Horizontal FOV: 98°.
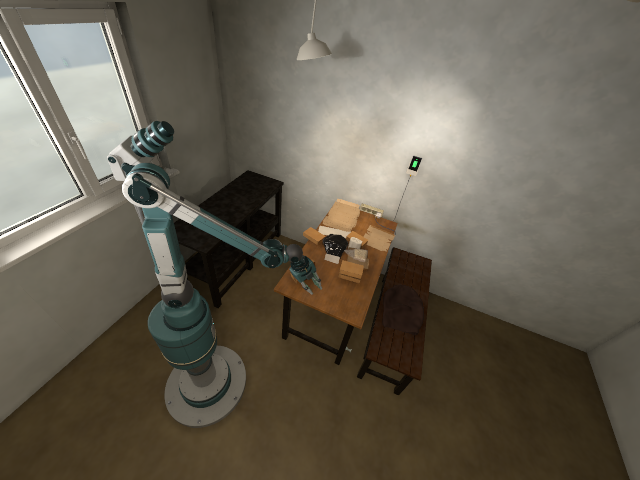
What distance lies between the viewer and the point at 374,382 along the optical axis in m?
2.22

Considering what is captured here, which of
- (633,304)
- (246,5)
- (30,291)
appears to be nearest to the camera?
(30,291)

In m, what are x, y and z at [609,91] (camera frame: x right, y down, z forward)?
(1.644, -0.843, 1.565)

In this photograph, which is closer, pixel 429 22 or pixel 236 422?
pixel 429 22

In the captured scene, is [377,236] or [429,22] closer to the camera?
[429,22]

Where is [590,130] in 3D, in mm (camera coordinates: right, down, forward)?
(1664, -673, 1696)

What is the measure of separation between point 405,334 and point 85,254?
91.95 inches

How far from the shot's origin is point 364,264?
2.09 m

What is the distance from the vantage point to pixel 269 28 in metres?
2.06

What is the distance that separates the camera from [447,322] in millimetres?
2725

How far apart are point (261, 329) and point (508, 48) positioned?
2644 millimetres

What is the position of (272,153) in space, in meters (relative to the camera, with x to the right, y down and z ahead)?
(-0.467, -0.851, 2.713)

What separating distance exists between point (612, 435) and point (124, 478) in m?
3.47

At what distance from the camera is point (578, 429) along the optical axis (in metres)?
2.14

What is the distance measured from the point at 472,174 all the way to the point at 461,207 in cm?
29.6

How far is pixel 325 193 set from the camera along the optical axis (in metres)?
2.75

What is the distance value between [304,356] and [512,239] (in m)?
1.99

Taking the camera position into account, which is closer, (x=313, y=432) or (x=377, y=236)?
(x=313, y=432)

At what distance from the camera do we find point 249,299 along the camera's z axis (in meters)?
2.65

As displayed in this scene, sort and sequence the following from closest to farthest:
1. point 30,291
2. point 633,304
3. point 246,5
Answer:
point 30,291, point 246,5, point 633,304

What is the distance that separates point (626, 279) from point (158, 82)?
3.78 m

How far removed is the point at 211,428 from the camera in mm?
1871

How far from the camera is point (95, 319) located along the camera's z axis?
2.14 meters
